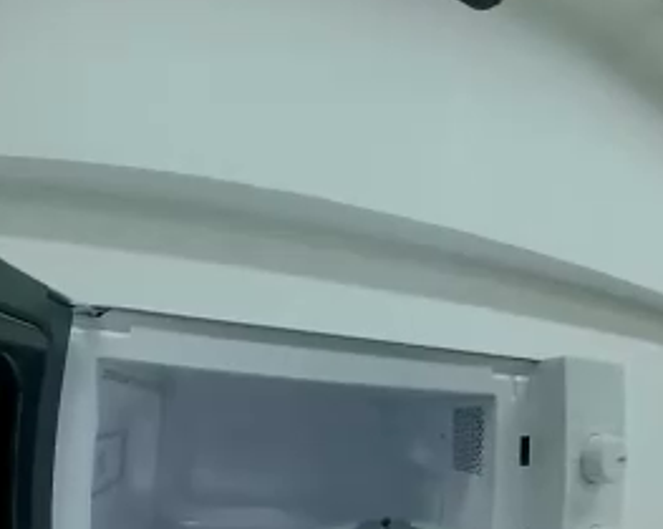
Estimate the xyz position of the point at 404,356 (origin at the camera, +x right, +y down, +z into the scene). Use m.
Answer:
(0.049, 0.061, 0.245)

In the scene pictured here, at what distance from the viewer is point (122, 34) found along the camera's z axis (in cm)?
97.5

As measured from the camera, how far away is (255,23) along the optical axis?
3.549ft

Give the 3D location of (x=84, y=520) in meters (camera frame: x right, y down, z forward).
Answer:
(-0.151, 0.141, 0.173)

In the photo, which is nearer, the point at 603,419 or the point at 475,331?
the point at 603,419

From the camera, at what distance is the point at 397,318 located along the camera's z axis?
0.99 m

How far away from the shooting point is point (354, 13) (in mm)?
1194

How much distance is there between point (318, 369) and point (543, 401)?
0.17 meters

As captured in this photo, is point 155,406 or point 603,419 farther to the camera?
point 155,406

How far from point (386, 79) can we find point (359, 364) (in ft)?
3.55

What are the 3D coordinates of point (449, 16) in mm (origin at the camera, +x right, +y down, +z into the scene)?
(417, -958, 1324)

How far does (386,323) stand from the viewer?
98.1 centimetres

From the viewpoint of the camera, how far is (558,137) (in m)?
1.23

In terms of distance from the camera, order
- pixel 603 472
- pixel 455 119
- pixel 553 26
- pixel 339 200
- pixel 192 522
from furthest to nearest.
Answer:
pixel 553 26 → pixel 455 119 → pixel 339 200 → pixel 192 522 → pixel 603 472

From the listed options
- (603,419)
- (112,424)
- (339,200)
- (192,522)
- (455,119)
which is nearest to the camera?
(603,419)

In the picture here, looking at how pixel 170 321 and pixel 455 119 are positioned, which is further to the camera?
pixel 455 119

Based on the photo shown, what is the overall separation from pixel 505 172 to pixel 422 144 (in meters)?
0.28

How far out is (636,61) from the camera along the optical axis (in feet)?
5.60

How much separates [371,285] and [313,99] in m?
0.53

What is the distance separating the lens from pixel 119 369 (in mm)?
243

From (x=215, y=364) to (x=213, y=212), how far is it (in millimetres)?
826

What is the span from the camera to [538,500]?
0.22m

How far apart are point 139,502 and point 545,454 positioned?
40.6 cm
